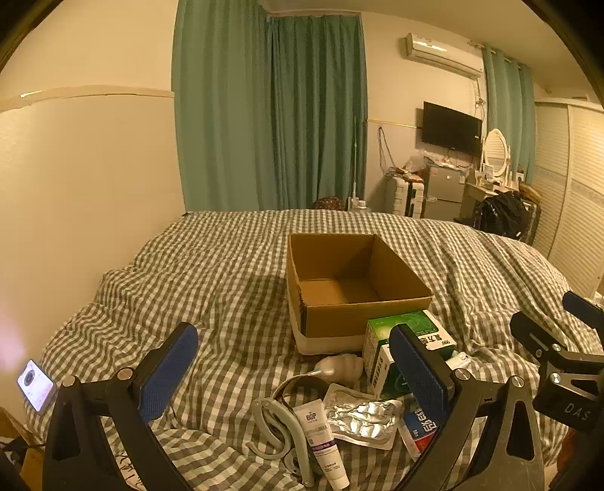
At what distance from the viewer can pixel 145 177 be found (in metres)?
0.58

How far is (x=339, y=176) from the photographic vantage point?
2330 millimetres

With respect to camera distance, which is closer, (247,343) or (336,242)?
(247,343)

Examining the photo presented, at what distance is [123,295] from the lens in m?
0.39

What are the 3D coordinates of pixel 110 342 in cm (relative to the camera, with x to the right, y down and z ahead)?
(-34.7, 16.0, 31.9)

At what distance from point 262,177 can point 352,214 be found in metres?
1.35

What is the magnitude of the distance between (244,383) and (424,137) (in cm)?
246.9

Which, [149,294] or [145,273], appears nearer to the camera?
[149,294]

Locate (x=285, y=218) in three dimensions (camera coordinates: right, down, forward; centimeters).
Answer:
(-2.6, -13.3, 76.8)

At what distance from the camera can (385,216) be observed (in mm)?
718

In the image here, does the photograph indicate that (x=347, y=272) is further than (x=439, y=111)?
No

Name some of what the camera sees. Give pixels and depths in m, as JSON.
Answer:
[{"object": "cardboard box", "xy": [359, 321], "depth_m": 0.272}, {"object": "tube", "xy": [321, 440], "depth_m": 0.189}]

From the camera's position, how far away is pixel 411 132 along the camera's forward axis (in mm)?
1851

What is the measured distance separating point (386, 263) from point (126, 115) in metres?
0.77

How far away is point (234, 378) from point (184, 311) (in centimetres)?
19.1

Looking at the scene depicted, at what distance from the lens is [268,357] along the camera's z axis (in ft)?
1.08

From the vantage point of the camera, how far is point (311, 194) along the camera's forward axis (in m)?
2.44

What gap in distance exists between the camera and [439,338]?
0.21m
